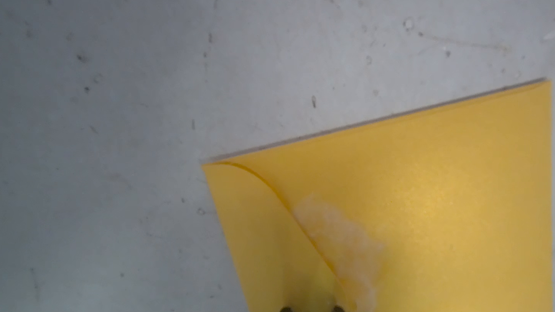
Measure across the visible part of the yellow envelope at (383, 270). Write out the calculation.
Actual size ≈ 11.0 cm
Edges: (247, 303), (550, 231)
Apparent size = sqrt((550 - 247)^2 + (303 - 231)^2) = 311 px
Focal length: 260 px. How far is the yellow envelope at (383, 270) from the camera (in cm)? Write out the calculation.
Distance from the camera = focal length * actual size / apparent size = 260 * 11.0 / 311 = 9.2 cm
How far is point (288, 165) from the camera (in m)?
0.084
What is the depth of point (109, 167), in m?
0.085
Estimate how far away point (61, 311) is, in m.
0.097
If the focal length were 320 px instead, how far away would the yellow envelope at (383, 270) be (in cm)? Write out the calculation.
Distance from the camera = focal length * actual size / apparent size = 320 * 11.0 / 311 = 11.3 cm
